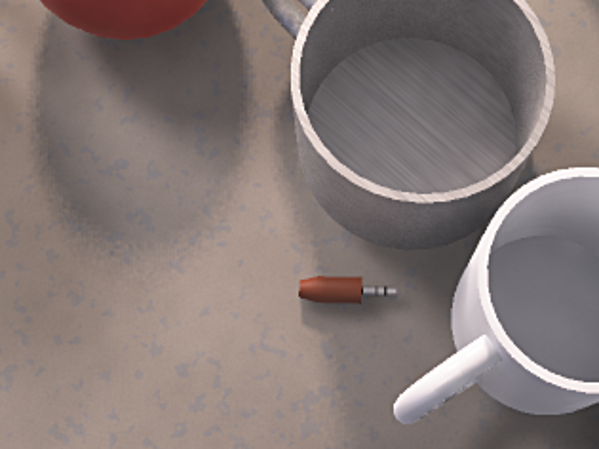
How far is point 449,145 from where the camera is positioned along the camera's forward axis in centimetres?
48.1

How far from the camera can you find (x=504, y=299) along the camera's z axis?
0.466 meters

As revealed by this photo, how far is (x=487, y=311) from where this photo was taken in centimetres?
37.6

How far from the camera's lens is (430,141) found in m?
0.481

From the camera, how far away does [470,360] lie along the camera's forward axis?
384 millimetres

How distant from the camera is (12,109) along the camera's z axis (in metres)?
0.494

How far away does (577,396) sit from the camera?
38.4cm
